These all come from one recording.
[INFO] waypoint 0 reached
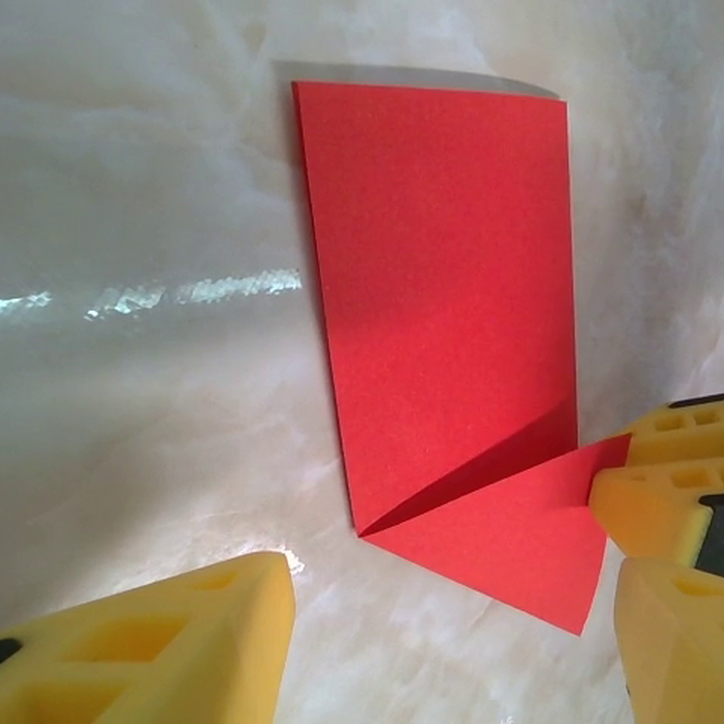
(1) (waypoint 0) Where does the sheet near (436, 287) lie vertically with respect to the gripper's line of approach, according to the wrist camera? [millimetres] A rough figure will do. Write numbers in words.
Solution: up: twenty-five millimetres
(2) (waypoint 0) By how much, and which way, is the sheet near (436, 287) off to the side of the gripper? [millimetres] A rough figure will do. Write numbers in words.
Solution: left: five millimetres
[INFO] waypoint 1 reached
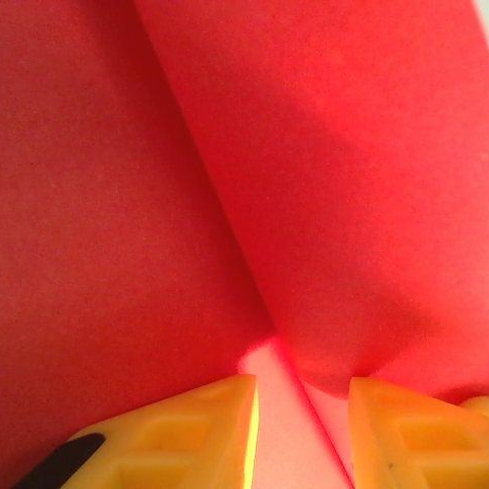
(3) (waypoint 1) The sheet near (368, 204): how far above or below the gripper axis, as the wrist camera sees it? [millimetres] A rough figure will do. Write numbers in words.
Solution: up: forty-eight millimetres
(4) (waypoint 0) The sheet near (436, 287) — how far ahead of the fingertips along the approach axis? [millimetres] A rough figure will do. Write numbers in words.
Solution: seventy millimetres
